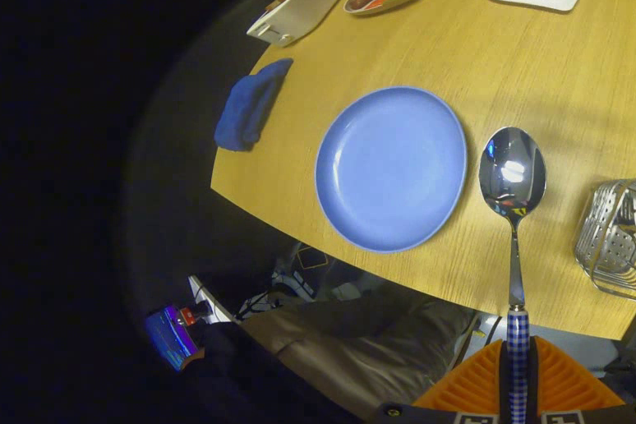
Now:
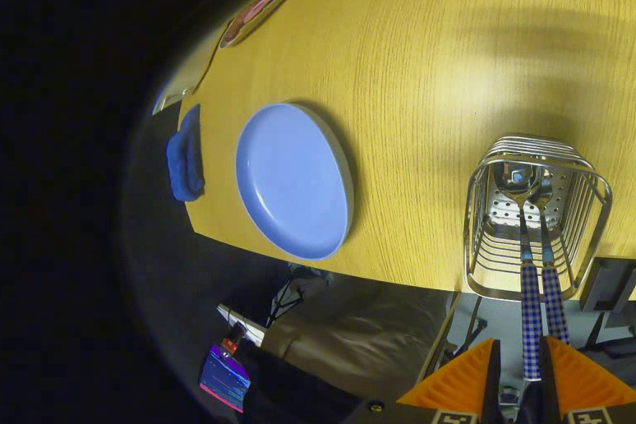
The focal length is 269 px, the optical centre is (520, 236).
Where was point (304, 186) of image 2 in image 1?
[395, 178]
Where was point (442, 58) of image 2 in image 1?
[570, 113]
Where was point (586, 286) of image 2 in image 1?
[631, 326]
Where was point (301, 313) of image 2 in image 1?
[306, 317]
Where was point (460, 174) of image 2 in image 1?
[560, 206]
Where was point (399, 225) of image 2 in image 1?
[485, 240]
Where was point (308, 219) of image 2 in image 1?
[381, 212]
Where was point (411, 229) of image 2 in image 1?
[494, 246]
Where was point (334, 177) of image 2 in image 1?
[437, 179]
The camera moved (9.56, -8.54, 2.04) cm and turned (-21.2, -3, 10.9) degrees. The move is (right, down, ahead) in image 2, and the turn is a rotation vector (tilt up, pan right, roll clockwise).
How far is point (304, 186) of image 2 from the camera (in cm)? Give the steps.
In image 1: (395, 178)
Lens distortion: too large to triangulate
Estimated depth ≈ 23.5 cm
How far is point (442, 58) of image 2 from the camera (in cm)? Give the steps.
In image 1: (570, 113)
Lens distortion: too large to triangulate
Estimated depth ≈ 17.4 cm
